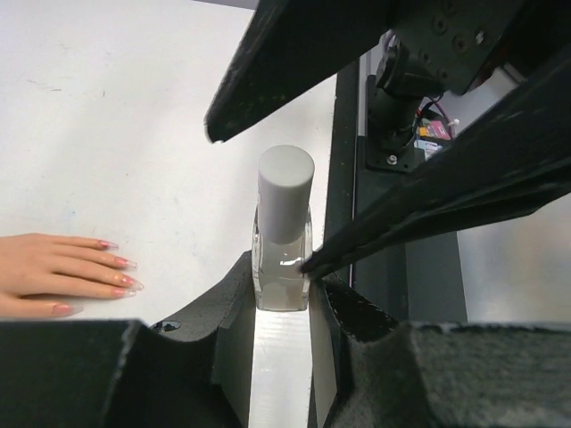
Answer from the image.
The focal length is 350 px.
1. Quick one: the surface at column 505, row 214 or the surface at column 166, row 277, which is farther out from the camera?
The surface at column 166, row 277 sits farther back.
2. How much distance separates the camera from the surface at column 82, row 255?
Estimated at 37 centimetres.
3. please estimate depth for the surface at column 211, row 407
The camera is 6 centimetres from the surface at column 211, row 407.
